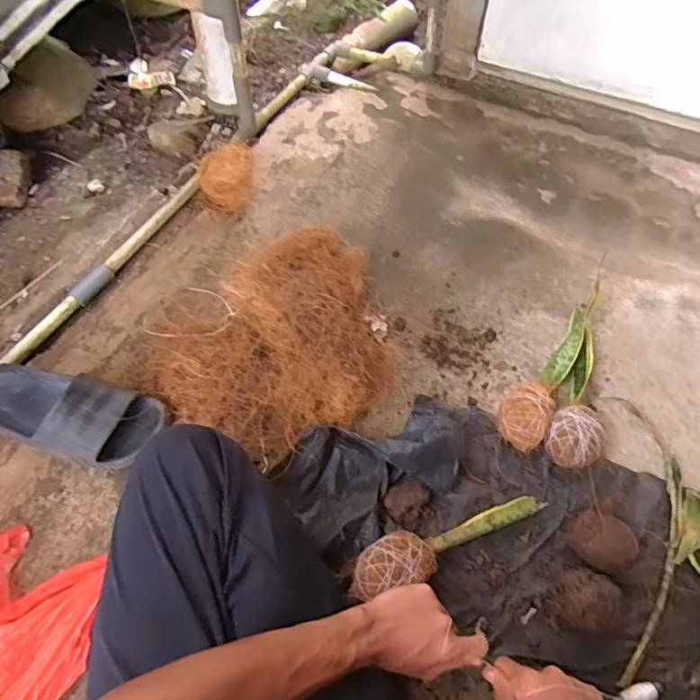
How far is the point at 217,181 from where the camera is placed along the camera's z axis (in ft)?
2.870

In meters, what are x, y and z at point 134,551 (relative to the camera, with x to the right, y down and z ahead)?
(-0.203, 0.189, 0.485)

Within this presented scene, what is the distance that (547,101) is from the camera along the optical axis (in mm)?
1131

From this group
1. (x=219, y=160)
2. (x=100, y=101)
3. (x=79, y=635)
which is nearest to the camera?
(x=79, y=635)

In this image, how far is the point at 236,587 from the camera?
18.91 inches

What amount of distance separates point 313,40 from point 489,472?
1.167m

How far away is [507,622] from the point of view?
0.581 meters

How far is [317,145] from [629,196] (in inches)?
24.51

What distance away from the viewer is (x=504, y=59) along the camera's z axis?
1.087 metres

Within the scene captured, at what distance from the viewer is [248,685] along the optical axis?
0.376m

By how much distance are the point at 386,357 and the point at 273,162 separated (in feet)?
1.645

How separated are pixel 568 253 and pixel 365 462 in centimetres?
53.2

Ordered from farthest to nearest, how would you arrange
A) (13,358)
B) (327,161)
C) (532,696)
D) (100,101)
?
(100,101)
(327,161)
(13,358)
(532,696)

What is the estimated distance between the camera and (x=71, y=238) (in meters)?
0.903

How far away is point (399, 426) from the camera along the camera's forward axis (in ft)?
2.344

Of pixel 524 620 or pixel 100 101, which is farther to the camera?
pixel 100 101

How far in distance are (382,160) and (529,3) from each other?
1.340 ft

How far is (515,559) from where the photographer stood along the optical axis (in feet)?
2.031

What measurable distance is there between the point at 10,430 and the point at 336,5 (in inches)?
50.82

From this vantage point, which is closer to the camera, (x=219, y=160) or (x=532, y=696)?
(x=532, y=696)

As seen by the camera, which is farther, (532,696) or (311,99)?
(311,99)

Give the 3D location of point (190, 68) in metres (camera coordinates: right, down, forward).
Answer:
(-0.376, -0.661, 1.211)

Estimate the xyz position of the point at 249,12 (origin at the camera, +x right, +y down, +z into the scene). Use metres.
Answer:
(-0.255, -0.858, 1.308)
